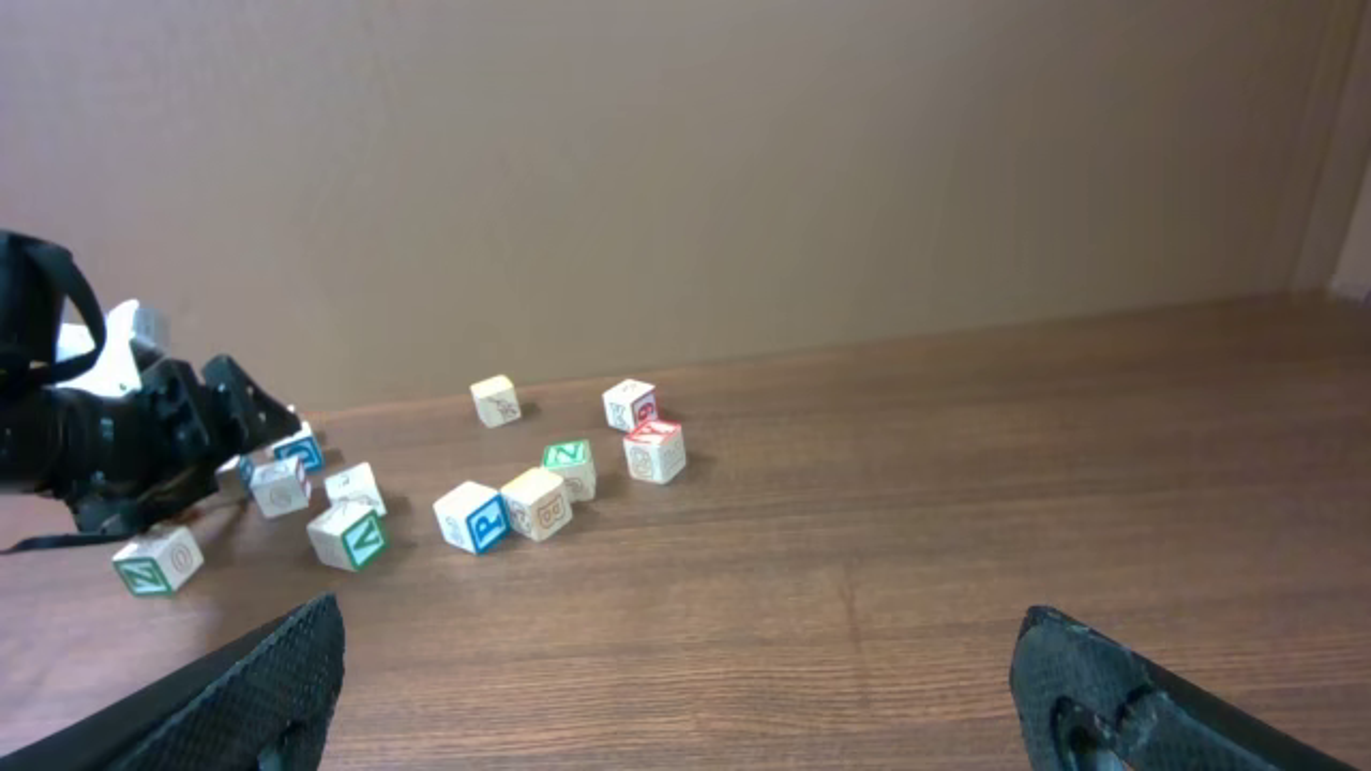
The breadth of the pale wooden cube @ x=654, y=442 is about 3.9 cm.
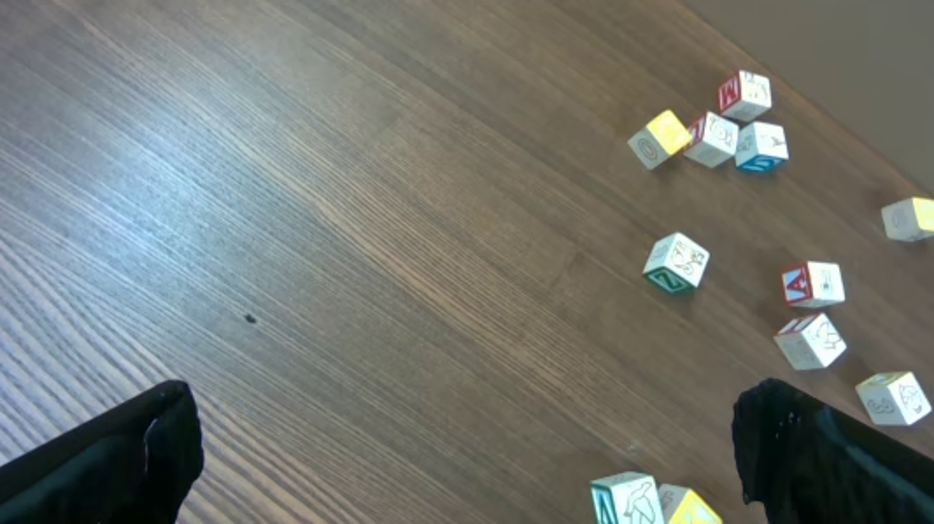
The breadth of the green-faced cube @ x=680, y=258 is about 3.6 cm.
